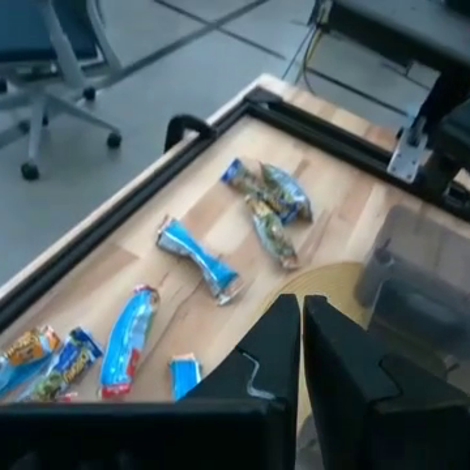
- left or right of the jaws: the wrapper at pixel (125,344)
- Left
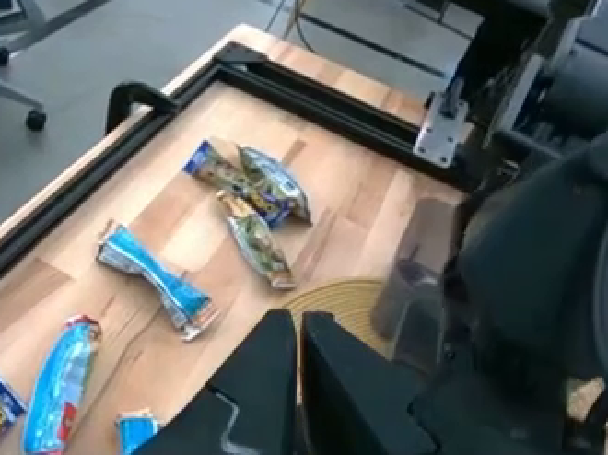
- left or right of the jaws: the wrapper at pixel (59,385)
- Left
